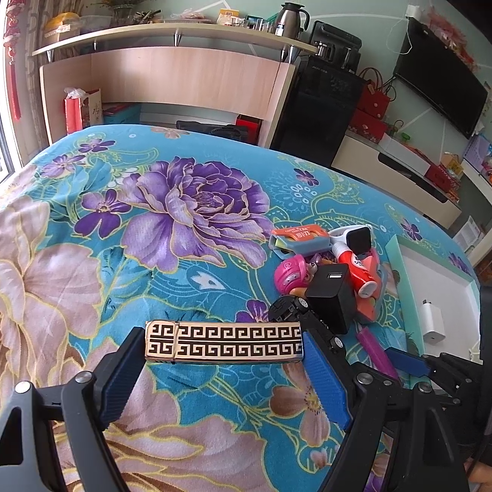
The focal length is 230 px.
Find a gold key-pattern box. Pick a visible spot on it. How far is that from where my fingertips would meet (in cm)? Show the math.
Where the fingertips would meet: at (221, 327), depth ≈ 13.1 cm
Gold key-pattern box: at (223, 342), depth ≈ 10.8 cm
Ahead = object depth - fingertip depth = 10.8 - 13.1 = -2.3 cm
Right of the fingertips ≈ 0.1 cm
Down from the fingertips ≈ 0.2 cm
Total distance = √(ahead² + right² + down²) = √((-2.3)² + 0.1² + 0.2²) = 2.3 cm
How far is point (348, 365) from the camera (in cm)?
7.9
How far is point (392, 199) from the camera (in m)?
0.40
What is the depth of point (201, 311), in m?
0.19
